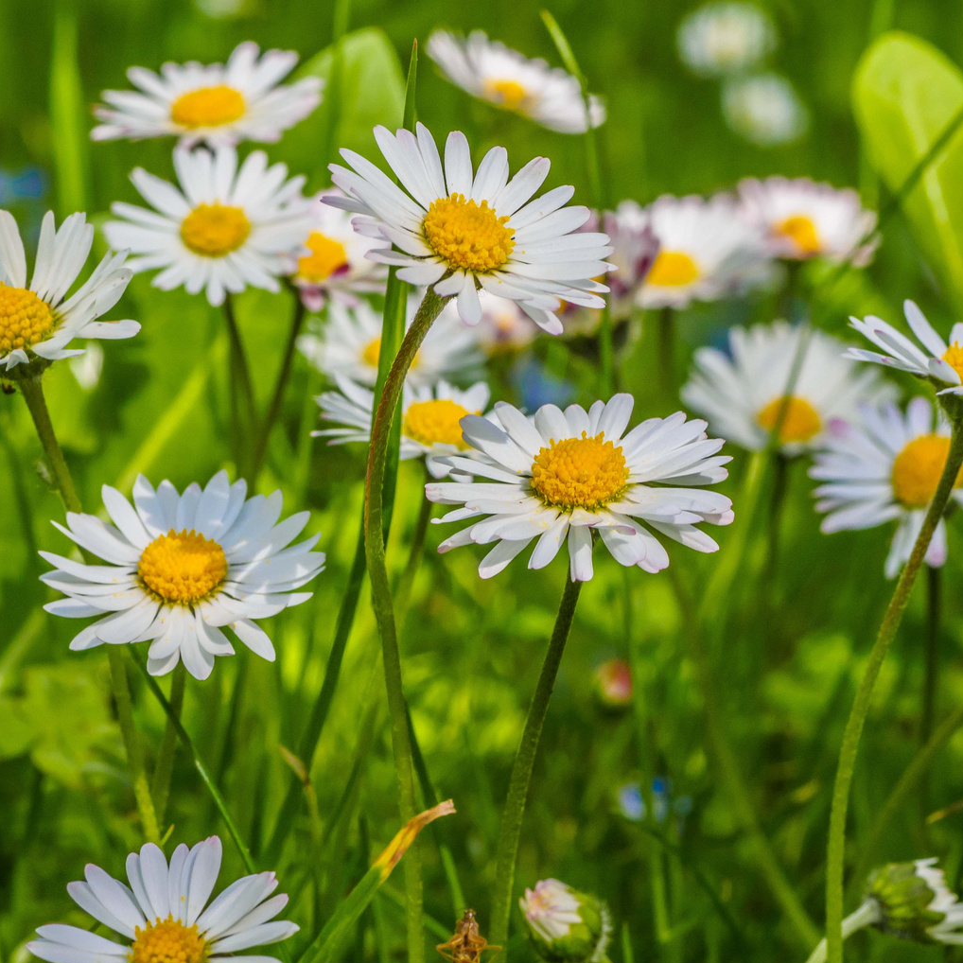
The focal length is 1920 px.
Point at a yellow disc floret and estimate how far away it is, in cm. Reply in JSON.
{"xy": [580, 473], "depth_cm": 15.3}
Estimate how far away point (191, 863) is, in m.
0.15
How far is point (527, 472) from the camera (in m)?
0.16
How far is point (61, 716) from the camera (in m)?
0.20
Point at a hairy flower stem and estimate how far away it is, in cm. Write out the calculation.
Pixel: (116, 654)
Opposite edges: (35, 376), (157, 838)
Size in the image = √((157 − 35)² + (838 − 376)²) = 478 px
Physical size ≈ 3.9 cm
Depth = focal length × physical size / size in the image = 1920 × 3.9 / 478 = 15.7 cm
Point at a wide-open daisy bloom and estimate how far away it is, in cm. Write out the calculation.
Pixel: (583, 486)
Opposite edges: (428, 489), (724, 476)
Size in the image = √((724 − 428)² + (489 − 476)²) = 296 px
Physical size ≈ 2.4 cm
Depth = focal length × physical size / size in the image = 1920 × 2.4 / 296 = 15.6 cm
